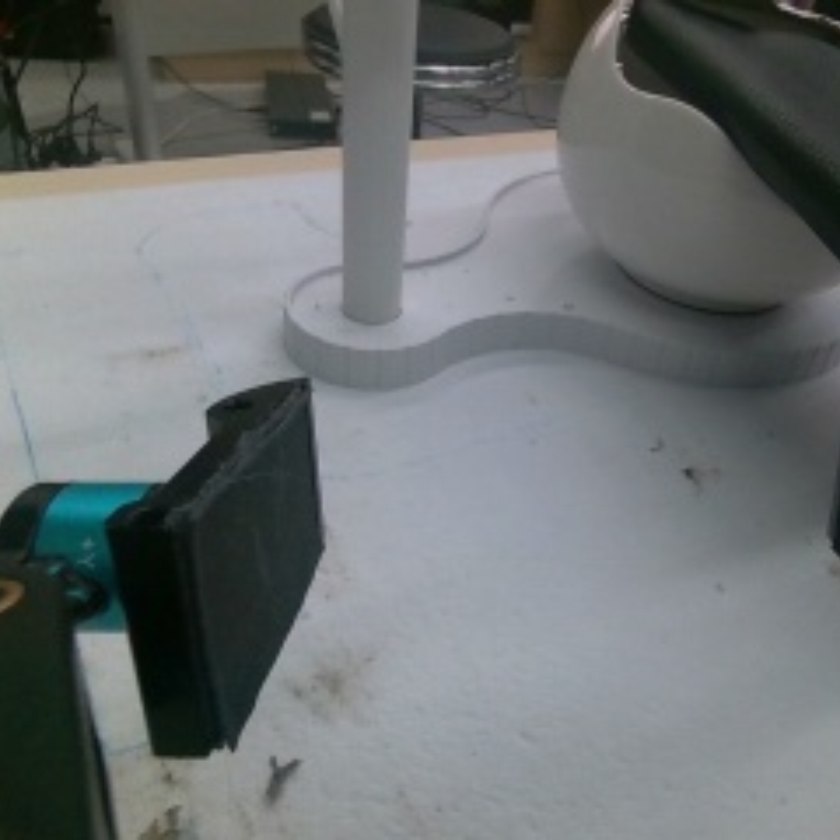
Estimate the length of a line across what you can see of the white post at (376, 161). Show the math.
Real size ≈ 1.9 cm
Edge pixels: (343, 160), (406, 163)
Apparent size = √((406 − 343)² + (163 − 160)²) = 63 px
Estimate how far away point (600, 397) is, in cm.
26.6
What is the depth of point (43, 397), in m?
0.226
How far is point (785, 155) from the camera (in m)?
0.219
